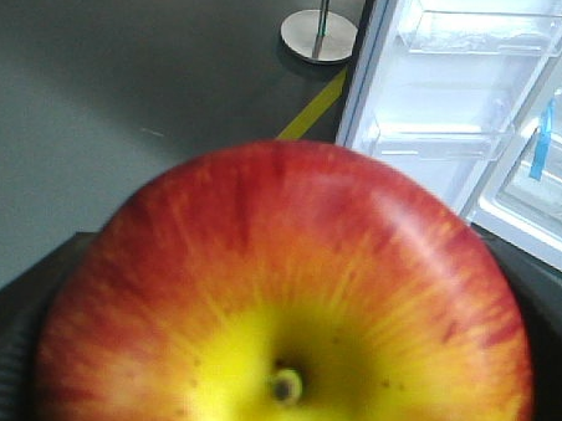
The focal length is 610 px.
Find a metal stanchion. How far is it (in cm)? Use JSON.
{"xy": [318, 35], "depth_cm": 203.9}
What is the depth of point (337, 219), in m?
0.086
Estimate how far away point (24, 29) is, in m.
1.959
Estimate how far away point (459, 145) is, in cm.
124.9
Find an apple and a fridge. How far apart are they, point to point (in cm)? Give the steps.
Apple: pixel (280, 294), depth ~ 8.3 cm
Fridge: pixel (520, 75), depth ~ 113.7 cm
Gap in the image plane ~ 44.5 cm
Depth gap = 113.7 - 8.3 = 105.4 cm
Straight-line distance = sqrt(gap in the image plane**2 + depth gap**2) = sqrt(44.5**2 + 105.4**2) = 114.4 cm
